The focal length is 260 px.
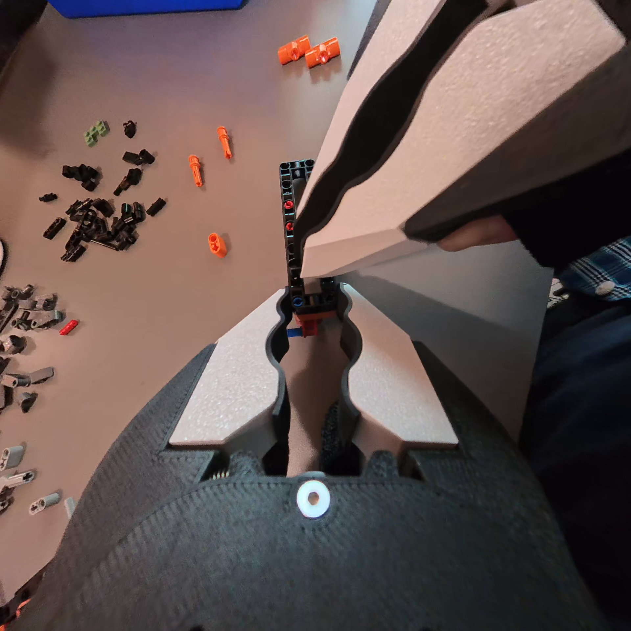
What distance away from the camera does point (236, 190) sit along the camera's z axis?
0.629 ft

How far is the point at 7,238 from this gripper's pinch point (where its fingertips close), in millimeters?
328

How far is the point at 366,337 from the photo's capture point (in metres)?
0.10

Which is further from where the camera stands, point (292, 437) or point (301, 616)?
point (292, 437)

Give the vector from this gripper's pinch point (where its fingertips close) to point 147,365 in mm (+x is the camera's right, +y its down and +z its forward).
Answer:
(-116, 50, 31)

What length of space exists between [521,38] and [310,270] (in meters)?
0.08

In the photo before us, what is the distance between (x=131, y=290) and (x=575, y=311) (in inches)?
10.67

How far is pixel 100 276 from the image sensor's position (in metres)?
0.21

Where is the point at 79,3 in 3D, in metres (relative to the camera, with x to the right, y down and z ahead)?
(-0.255, -0.337, 0.285)

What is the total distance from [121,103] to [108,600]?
0.36 metres

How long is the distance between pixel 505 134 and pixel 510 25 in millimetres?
19

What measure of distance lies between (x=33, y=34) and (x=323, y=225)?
0.54m

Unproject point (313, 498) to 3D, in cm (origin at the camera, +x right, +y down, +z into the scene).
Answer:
(0.0, 3.6, 5.2)

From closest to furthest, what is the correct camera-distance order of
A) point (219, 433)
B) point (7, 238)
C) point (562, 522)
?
point (219, 433) < point (562, 522) < point (7, 238)

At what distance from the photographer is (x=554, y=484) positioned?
0.332 feet

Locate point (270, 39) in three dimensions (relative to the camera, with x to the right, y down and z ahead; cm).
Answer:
(-3.6, -22.1, 21.2)

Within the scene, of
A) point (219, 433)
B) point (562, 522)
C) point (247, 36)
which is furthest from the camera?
point (247, 36)

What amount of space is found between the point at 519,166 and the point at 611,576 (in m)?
0.12

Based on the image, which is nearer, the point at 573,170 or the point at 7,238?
the point at 573,170

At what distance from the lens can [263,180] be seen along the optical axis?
187mm

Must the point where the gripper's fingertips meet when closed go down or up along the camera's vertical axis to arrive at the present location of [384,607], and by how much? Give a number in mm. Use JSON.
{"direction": "down", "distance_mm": 57}

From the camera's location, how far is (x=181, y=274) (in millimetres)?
190

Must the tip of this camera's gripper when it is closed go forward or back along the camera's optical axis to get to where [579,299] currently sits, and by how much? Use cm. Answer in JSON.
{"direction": "back", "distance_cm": 2.9}

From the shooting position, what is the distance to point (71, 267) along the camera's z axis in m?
0.23

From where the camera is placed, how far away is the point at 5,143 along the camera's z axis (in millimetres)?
299

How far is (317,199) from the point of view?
0.328ft

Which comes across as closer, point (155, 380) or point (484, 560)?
point (484, 560)
